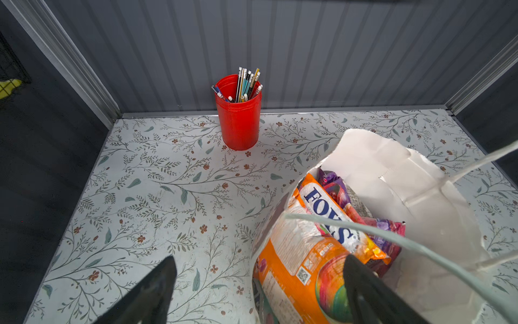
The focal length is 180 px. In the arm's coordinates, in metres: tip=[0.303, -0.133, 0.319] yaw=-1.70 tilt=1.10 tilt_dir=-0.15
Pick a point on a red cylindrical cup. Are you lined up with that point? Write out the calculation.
Red cylindrical cup: at (238, 115)
Going straight down, the gripper lands at: (250, 294)
Gap right in the picture ~ -0.034 m
Gap up in the picture ~ 0.309 m
Picture right, in the arm's axes = (cos(yaw), sin(yaw)) = (cos(-1.70), sin(-1.70)) = (-0.129, -0.992)
Picture up, in the arm's axes = (-sin(yaw), cos(yaw)) = (0.992, -0.129)
Move = gap right * picture right + gap up * picture up = -0.034 * (-0.129, -0.992) + 0.309 * (0.992, -0.129) = (0.311, -0.006) m
Target = tip + move = (0.303, -0.133) + (0.311, -0.006) = (0.614, -0.139) m
Length of the move = sqrt(0.311**2 + (-0.006)**2) = 0.311 m
Lined up (within 0.02 m)? 0.311 >= 0.02, so no
